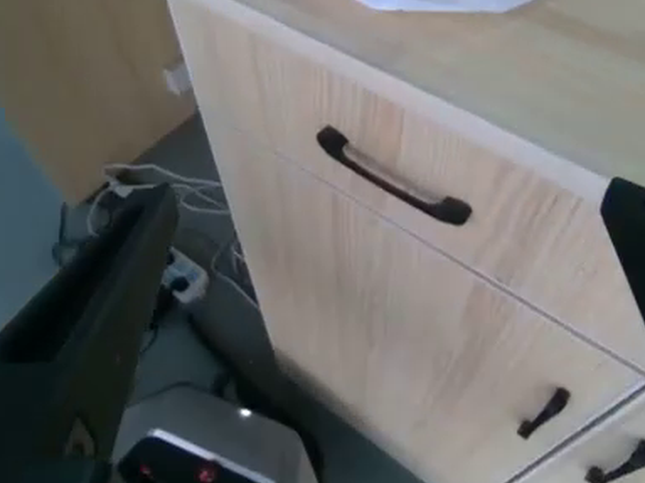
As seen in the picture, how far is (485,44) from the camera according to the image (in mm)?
339

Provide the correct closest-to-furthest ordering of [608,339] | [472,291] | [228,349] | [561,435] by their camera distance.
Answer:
[608,339] → [472,291] → [561,435] → [228,349]

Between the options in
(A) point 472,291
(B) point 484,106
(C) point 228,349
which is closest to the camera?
(B) point 484,106

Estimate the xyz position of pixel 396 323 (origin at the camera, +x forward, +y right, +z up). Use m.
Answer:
(0.645, 0.087, -0.097)

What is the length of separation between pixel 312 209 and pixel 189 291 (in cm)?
80.8

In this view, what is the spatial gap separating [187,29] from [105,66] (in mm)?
995

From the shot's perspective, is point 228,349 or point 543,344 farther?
point 228,349

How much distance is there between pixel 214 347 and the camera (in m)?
1.26

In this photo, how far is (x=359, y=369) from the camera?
0.91 metres

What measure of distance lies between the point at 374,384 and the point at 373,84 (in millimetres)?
672

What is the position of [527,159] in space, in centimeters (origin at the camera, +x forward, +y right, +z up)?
(30.6, 11.7, 4.7)

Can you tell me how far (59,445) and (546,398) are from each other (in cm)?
53.4

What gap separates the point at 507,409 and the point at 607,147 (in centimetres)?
40.6

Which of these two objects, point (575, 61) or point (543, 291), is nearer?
point (575, 61)

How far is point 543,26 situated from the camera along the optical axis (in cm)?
34.4

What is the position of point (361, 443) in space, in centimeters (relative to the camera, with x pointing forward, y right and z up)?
(114.2, 8.0, -41.6)

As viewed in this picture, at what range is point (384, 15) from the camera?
1.165 ft

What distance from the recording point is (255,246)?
77.2 cm

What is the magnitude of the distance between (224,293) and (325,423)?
37.9 centimetres

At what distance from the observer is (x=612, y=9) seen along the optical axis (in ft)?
1.14

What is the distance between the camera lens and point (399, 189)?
41.2 cm

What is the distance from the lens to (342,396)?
1157mm

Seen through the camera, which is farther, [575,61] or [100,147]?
[100,147]
